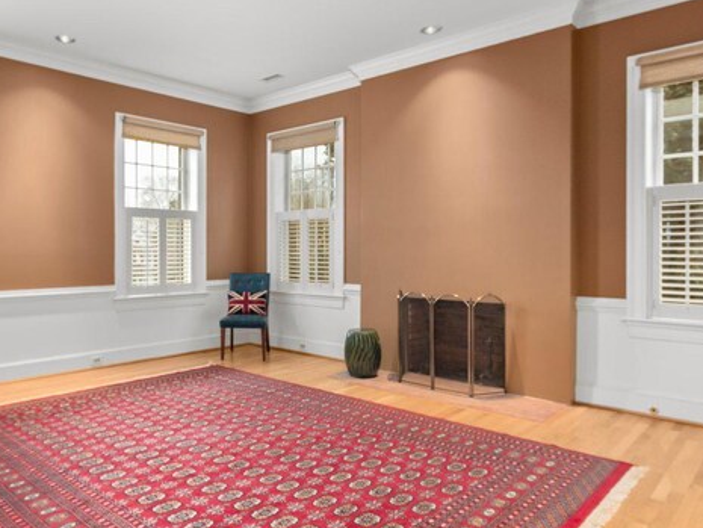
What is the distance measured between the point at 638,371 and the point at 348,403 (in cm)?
218

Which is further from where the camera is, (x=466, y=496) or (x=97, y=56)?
(x=97, y=56)

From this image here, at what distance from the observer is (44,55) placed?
5.27 metres

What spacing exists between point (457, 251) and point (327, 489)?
2.81 metres

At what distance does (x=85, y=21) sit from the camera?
470 centimetres

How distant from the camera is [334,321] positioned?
20.6 ft

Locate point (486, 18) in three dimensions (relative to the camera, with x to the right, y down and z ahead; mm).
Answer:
(1079, -1967, 4753)

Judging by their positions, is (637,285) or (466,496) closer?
(466,496)

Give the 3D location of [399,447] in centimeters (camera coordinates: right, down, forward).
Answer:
(29, 112, 340)

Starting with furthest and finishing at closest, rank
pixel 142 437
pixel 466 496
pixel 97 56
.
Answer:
pixel 97 56 → pixel 142 437 → pixel 466 496

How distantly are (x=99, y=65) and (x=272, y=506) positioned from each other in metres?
4.89

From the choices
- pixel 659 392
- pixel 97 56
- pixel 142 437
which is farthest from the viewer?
pixel 97 56

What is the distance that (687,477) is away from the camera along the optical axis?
302 centimetres

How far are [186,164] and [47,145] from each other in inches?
64.0

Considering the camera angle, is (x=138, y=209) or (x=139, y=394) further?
(x=138, y=209)

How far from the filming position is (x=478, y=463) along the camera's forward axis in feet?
10.3

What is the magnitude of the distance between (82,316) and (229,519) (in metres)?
3.82

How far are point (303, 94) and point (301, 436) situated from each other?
14.2 ft

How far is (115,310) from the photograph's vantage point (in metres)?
5.80

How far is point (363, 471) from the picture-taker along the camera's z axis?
3.01m

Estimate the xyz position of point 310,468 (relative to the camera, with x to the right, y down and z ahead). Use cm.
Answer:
(-23, 113, 304)

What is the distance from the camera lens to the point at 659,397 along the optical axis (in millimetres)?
4143

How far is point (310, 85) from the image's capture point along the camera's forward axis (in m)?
6.48
